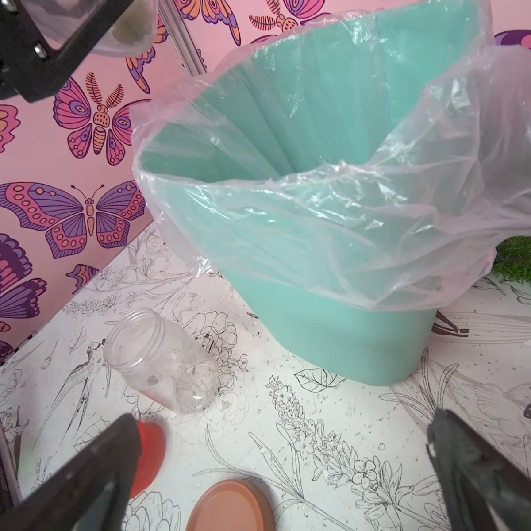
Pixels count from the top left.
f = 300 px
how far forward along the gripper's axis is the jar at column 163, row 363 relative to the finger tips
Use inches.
6.4 in.
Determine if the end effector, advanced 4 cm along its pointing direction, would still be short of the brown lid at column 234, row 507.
Yes.
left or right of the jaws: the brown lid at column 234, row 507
Left.
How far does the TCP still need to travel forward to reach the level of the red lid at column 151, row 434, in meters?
0.163 m.
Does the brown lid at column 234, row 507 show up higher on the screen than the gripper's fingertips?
No.
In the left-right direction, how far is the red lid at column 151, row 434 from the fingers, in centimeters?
Left 15.6 cm.
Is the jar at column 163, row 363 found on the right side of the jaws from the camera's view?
No.
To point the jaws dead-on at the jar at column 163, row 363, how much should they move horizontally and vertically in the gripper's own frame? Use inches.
Left 4.9 in; down 5.3 in.
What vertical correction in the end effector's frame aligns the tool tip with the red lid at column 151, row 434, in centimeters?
Down 23.6 cm.
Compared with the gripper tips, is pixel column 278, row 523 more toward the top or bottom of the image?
Bottom.
